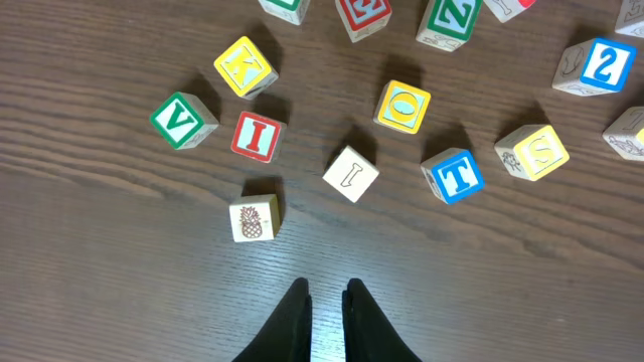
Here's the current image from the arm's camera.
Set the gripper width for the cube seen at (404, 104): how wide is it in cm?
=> Around 3.2 centimetres across.
